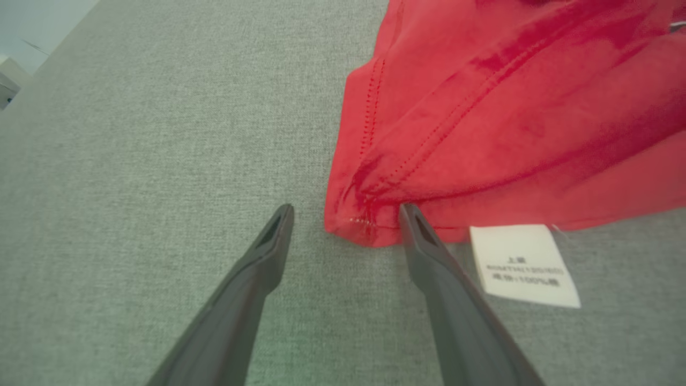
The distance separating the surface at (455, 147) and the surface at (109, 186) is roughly 168 millimeters.
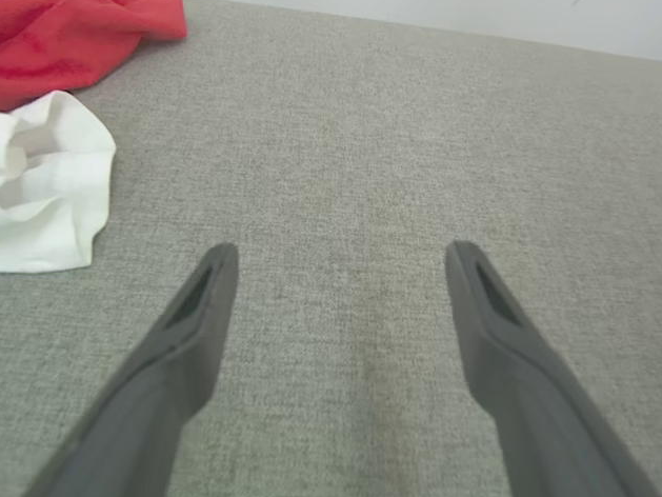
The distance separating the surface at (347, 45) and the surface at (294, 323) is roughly 209 millimeters.
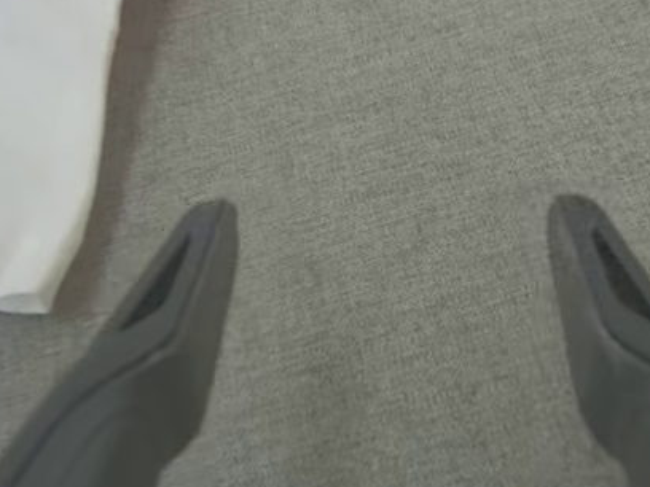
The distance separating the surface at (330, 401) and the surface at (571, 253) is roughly 72 millimeters.
